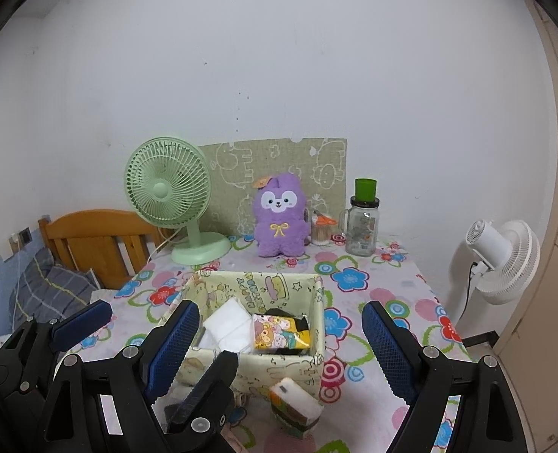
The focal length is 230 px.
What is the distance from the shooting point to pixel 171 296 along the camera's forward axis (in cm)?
44.6

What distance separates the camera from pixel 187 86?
0.57 metres

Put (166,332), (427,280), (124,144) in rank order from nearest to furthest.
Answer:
1. (166,332)
2. (124,144)
3. (427,280)

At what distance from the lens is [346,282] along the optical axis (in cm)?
46.3

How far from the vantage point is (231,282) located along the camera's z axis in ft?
1.14

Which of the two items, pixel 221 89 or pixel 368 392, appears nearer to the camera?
pixel 368 392

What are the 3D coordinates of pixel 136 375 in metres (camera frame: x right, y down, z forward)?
(-0.050, 0.051, 0.057)

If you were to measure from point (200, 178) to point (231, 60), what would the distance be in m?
0.38

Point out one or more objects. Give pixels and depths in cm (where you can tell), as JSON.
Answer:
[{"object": "white tissue pack", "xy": [295, 402], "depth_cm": 17.4}, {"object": "green fan", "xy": [168, 193], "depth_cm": 45.8}, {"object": "yellow cartoon tissue pack", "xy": [280, 332], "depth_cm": 27.0}, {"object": "pale yellow fabric basket", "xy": [316, 318], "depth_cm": 25.5}, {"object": "white fan", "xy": [504, 258]}, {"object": "purple plush bunny", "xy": [280, 216], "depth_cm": 57.3}]

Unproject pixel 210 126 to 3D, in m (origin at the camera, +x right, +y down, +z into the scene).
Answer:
(-0.198, -0.294, 0.617)

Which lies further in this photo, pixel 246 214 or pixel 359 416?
pixel 246 214

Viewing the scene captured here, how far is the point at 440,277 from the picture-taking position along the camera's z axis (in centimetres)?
71.8

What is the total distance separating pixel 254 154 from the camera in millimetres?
641

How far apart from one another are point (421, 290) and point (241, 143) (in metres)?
0.59

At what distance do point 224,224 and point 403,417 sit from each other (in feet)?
2.23

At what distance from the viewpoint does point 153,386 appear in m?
0.06

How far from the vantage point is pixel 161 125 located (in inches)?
24.43

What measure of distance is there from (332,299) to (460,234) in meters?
0.60
